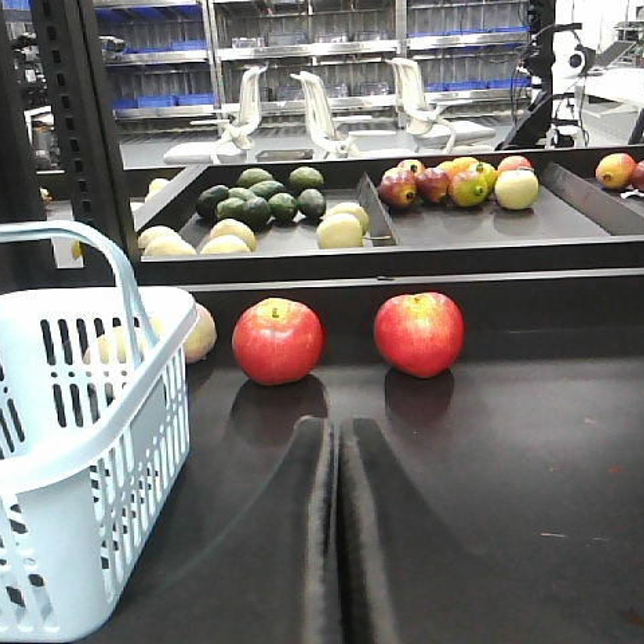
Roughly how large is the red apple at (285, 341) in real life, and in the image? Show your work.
Real span ≈ 9.8 cm
Edge pixels: (232, 341), (324, 341)
Span in the image = 324 − 232 = 92 px
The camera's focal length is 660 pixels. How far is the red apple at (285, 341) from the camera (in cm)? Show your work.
Distance = focal length × real span ÷ span in the image = 660 × 9.8 ÷ 92 = 70.3 cm
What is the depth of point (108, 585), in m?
0.429
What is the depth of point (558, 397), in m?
0.664
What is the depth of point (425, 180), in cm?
137.1
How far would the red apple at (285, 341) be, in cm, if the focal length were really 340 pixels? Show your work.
Distance = focal length × real span ÷ span in the image = 340 × 9.8 ÷ 92 = 36.2 cm
